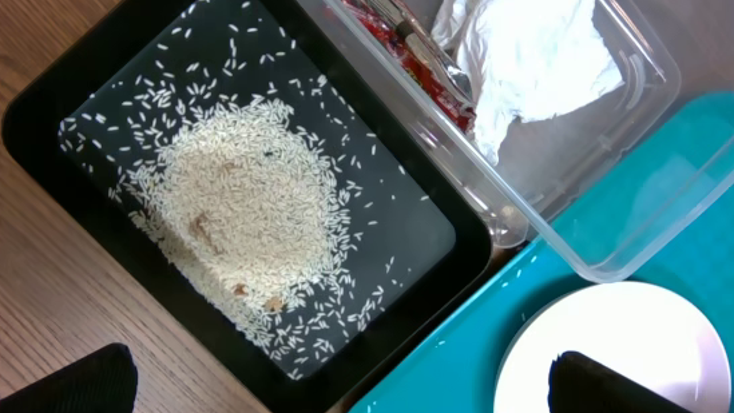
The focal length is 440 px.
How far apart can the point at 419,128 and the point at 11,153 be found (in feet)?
0.830

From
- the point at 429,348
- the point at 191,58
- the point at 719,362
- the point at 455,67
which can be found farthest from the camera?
the point at 719,362

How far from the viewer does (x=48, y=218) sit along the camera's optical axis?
28.9cm

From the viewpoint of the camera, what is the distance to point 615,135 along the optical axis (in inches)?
13.00

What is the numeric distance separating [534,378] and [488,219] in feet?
0.439

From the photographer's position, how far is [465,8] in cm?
28.3

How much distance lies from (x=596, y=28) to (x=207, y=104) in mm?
281

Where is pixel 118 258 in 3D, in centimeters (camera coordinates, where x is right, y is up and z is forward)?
(-16.0, -3.4, 27.0)

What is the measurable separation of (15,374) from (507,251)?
370 mm

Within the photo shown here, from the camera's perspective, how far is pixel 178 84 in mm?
289

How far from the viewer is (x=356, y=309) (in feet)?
1.050

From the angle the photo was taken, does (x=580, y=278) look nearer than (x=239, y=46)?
No

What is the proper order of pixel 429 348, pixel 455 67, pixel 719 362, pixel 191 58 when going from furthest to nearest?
pixel 719 362, pixel 429 348, pixel 191 58, pixel 455 67

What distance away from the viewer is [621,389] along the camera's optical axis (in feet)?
0.249

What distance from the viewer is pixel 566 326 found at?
34.0cm

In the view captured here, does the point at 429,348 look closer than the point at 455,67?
No

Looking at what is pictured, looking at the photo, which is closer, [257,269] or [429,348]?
[257,269]

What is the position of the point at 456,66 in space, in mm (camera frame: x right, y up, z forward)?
(54, 85, 268)

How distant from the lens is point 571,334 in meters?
0.341

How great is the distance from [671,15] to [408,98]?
21.6cm

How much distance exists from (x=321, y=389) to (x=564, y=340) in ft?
0.627

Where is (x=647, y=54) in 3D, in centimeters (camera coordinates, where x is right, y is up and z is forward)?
(20.5, 11.2, 32.9)

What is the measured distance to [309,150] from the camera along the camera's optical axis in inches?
11.99
